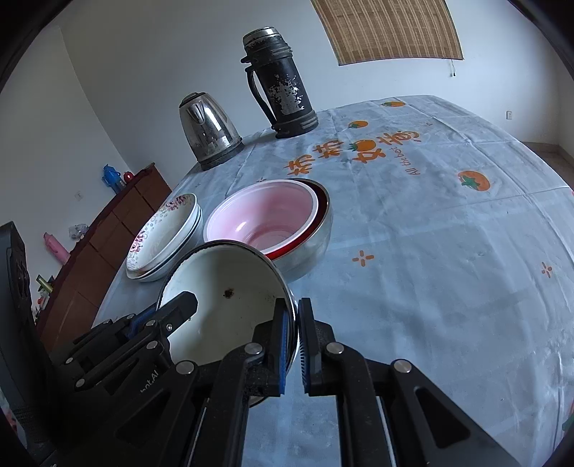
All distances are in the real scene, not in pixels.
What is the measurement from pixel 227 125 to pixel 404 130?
50.3 cm

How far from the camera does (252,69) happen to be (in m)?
0.433

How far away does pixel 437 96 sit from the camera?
121.8 centimetres

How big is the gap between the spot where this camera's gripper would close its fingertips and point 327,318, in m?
0.065

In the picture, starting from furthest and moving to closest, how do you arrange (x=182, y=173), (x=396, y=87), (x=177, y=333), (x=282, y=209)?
1. (x=182, y=173)
2. (x=396, y=87)
3. (x=282, y=209)
4. (x=177, y=333)

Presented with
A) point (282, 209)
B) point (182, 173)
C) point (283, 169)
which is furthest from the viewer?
point (182, 173)

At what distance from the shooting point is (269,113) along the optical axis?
541mm

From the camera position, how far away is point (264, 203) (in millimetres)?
253

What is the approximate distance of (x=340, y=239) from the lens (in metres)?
0.238

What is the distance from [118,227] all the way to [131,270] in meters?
1.877

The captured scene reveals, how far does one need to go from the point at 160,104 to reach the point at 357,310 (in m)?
2.365

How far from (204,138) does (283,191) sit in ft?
1.602

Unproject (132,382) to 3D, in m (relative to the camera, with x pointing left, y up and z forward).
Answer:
(0.064, -0.055, 0.060)

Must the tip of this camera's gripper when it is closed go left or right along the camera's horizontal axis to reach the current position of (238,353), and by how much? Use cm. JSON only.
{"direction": "left", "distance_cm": 2.0}

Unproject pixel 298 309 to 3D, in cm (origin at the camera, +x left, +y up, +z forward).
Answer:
(-0.5, -3.2, 11.0)

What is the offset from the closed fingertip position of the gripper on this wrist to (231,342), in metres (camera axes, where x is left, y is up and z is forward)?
(0.041, -0.030, 0.011)

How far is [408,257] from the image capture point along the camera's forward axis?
18.9 centimetres

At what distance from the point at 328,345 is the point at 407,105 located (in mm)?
722

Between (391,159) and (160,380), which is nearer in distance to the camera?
(160,380)

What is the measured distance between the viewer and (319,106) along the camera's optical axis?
1.527 meters

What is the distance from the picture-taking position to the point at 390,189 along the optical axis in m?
0.264

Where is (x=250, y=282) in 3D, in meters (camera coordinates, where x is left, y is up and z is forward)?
(0.025, -0.023, 0.140)

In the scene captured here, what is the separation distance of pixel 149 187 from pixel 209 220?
2362 millimetres

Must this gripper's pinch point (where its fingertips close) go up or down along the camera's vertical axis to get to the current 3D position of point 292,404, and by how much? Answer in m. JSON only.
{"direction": "down", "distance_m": 0.083}

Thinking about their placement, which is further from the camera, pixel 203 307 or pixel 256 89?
pixel 256 89

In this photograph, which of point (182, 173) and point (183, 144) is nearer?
point (183, 144)

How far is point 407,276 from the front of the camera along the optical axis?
177 millimetres
